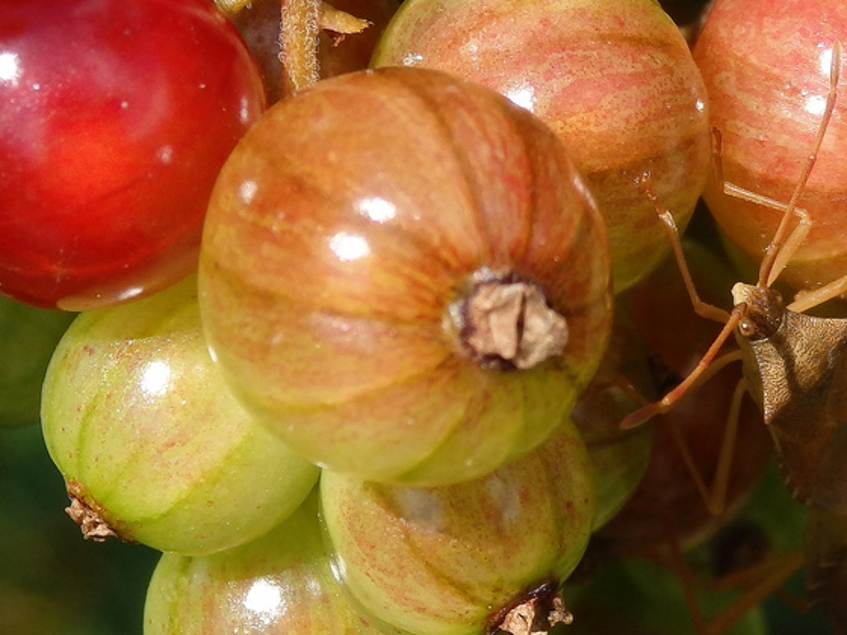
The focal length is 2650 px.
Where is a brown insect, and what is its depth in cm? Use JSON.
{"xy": [790, 366], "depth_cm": 6.8}
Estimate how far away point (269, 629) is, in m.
0.070
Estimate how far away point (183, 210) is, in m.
0.064
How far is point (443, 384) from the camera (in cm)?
5.9
